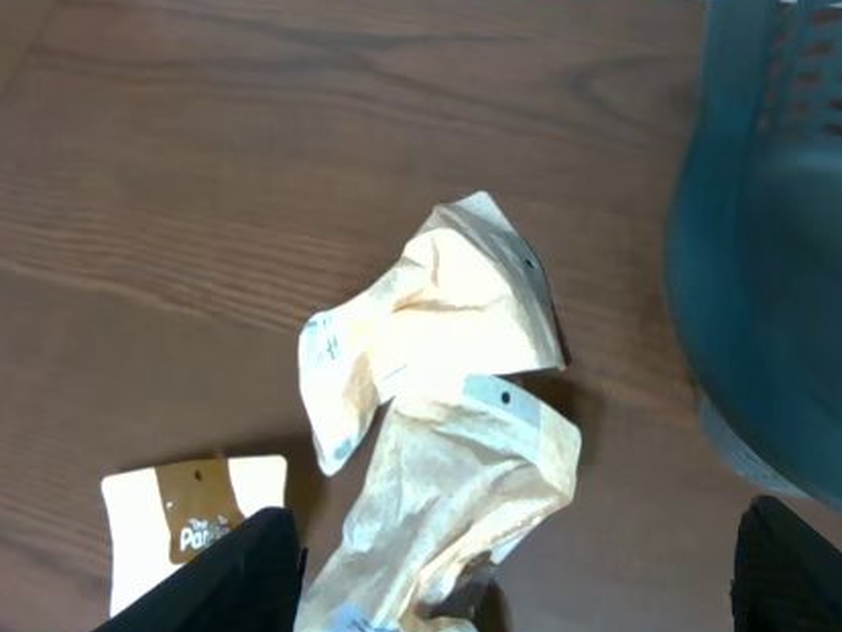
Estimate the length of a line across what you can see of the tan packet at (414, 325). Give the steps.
Real span ≈ 17.7 cm
Edge pixels: (300, 379), (539, 268)
Span in the image = √((539 − 300)² + (379 − 268)²) = 264 px
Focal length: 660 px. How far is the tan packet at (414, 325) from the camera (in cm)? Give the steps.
Distance from the camera = focal length × real span / span in the image = 660 × 17.7 / 264 = 44.2 cm
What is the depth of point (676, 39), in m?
0.527
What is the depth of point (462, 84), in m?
0.540
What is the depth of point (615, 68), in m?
0.525
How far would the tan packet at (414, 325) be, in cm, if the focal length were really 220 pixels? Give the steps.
Distance from the camera = focal length × real span / span in the image = 220 × 17.7 / 264 = 14.8 cm
